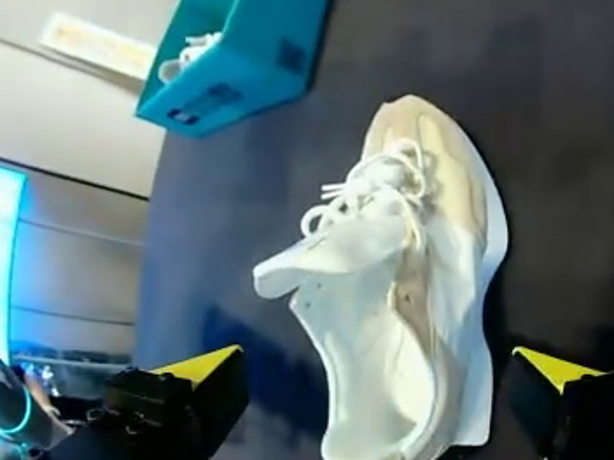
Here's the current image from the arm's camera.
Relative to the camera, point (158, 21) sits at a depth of 2.0 meters.
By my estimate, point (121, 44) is 1.8 meters from the camera.
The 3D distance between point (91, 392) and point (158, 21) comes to 2.2 meters.
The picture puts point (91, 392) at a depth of 1.7 meters.
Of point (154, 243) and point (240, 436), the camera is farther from point (154, 243).
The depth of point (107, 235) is 1.7 meters.
